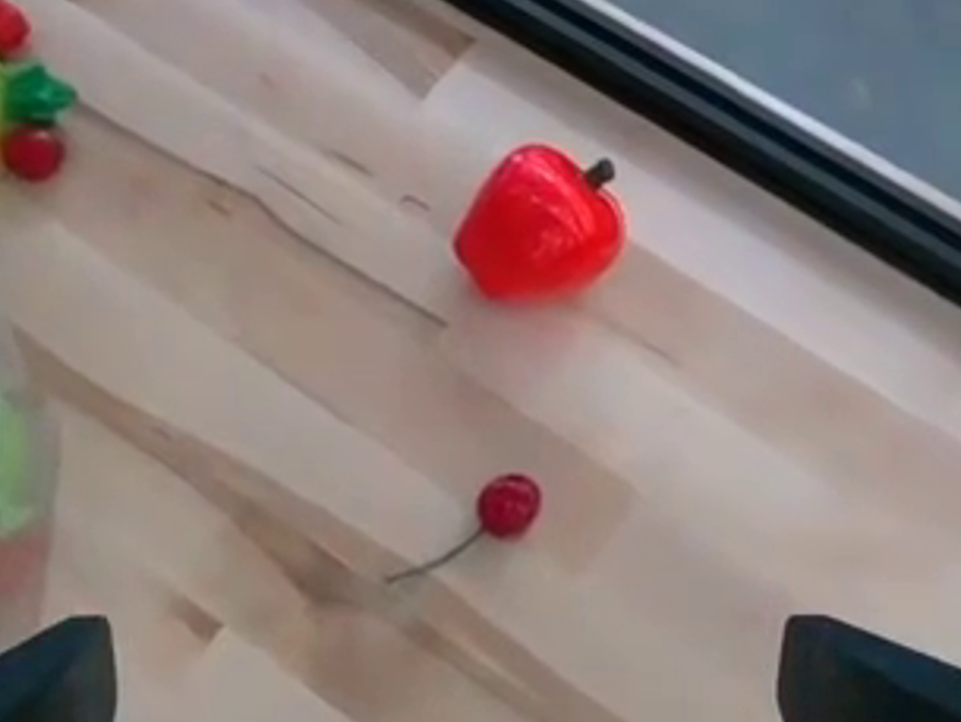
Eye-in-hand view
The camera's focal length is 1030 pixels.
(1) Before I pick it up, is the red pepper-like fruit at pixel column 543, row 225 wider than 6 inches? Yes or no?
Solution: No
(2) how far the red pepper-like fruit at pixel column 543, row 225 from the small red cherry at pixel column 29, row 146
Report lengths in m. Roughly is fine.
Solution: Just about 0.21 metres.
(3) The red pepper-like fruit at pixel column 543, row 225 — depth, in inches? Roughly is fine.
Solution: I'd estimate 14 inches.
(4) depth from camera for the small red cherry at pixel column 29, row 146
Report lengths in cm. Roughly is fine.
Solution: I'd say 41 centimetres.
